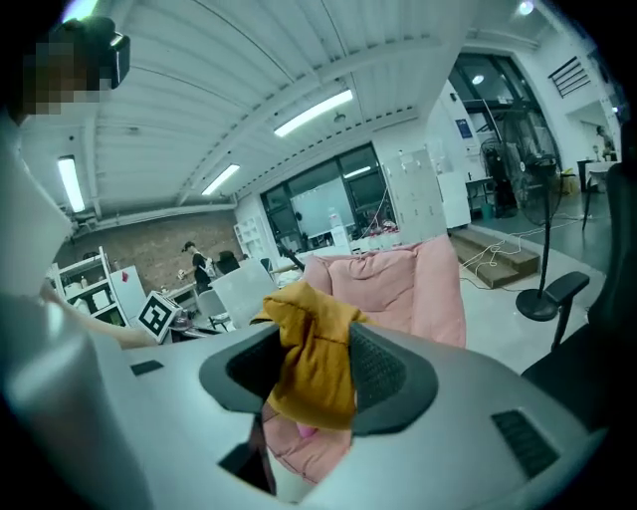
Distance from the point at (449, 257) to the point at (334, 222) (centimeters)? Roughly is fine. about 299cm
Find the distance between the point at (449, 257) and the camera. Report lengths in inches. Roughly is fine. about 14in
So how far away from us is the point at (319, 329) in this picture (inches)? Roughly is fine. about 4in
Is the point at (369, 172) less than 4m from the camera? yes
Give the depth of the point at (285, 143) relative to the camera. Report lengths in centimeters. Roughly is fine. about 265cm
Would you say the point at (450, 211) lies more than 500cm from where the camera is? no
